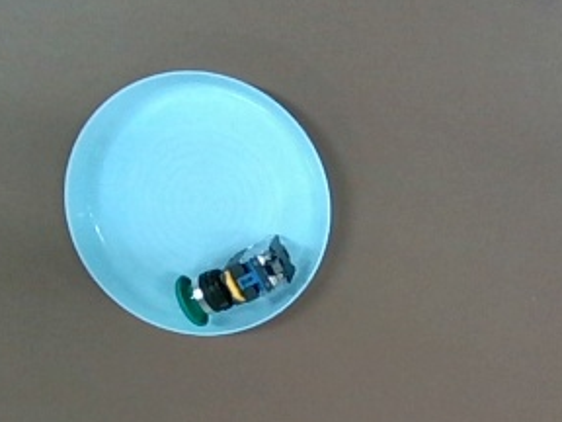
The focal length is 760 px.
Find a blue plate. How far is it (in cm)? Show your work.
Location: (192, 168)
Edges: (65, 204), (330, 204)
Apparent span = 330 - 65 = 265 px
True span ≈ 18.5 cm
Depth = focal length * true span / apparent span = 760 * 18.5 / 265 = 53.1 cm
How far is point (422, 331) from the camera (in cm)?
55.8
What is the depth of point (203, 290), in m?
0.521
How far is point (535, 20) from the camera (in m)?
0.501
